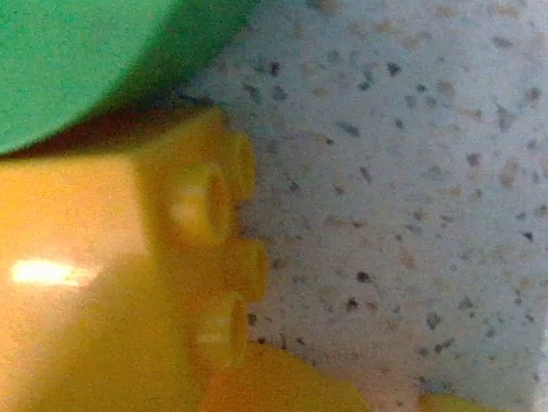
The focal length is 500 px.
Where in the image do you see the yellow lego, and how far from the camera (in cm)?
(54, 303), 5.4 cm

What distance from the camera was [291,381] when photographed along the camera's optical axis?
7.8cm

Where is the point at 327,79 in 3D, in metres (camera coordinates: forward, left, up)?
(0.072, -0.008, 0.018)

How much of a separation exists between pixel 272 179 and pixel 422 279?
29 millimetres

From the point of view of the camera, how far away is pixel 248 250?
2.77 inches

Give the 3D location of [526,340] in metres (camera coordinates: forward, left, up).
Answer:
(0.081, -0.043, -0.023)

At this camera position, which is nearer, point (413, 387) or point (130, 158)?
point (130, 158)

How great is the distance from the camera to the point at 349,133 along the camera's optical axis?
7.4cm

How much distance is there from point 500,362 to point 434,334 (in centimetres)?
1.3

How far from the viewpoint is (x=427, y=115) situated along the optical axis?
0.07 m

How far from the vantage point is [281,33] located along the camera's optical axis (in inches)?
2.81

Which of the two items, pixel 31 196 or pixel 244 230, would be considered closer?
pixel 31 196

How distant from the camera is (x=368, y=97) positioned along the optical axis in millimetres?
72

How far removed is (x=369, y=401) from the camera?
0.293 feet

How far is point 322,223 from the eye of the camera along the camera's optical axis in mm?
80

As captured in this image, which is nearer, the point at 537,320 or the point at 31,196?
the point at 31,196
